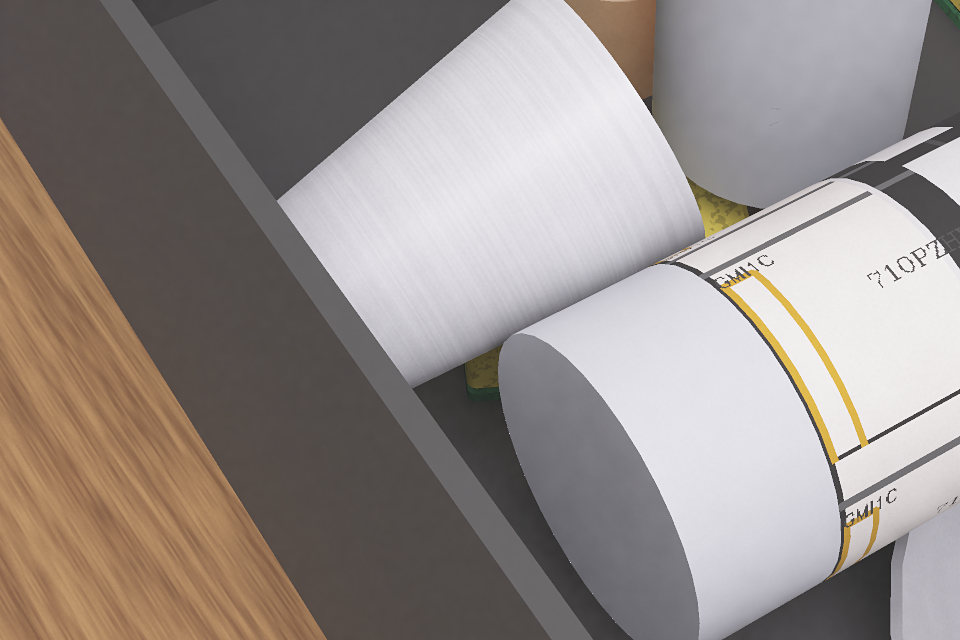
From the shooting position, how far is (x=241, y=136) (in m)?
0.645

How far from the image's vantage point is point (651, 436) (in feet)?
1.366

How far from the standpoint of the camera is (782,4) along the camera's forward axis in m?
0.482

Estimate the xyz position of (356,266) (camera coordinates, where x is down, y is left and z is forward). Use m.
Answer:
(-0.013, 0.030, 0.453)

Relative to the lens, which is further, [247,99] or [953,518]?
[247,99]

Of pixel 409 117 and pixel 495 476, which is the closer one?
pixel 409 117

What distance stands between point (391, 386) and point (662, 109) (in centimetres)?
20.5

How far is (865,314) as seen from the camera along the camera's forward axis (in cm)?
43.5

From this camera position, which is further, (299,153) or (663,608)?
(299,153)

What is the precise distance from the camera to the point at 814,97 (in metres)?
0.510

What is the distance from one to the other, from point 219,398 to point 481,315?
9.6 cm

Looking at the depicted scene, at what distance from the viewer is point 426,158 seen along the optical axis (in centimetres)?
45.5

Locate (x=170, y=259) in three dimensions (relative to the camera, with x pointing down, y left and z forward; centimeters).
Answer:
(-1.6, 8.2, 49.9)

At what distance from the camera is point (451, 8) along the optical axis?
2.245 feet

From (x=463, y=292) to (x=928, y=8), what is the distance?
0.519ft

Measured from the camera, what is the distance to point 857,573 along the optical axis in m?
0.542

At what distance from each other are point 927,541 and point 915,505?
0.209ft
